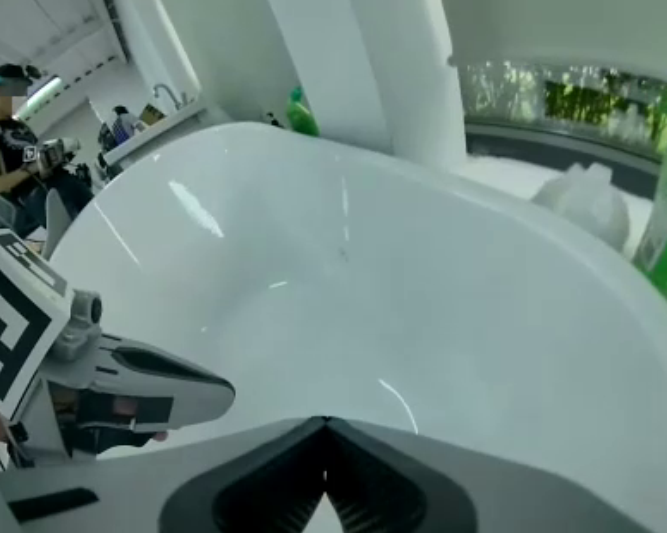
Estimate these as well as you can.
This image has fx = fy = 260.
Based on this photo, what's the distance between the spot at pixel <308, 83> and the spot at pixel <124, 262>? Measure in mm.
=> Around 738 mm.
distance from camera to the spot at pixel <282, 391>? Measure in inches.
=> Around 22.1 in.
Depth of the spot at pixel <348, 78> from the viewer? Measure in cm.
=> Around 35.4 cm.
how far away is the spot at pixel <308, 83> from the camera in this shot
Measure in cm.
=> Around 43.4 cm.
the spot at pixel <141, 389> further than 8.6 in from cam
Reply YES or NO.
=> NO.
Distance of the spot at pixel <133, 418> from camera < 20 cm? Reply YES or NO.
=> YES.
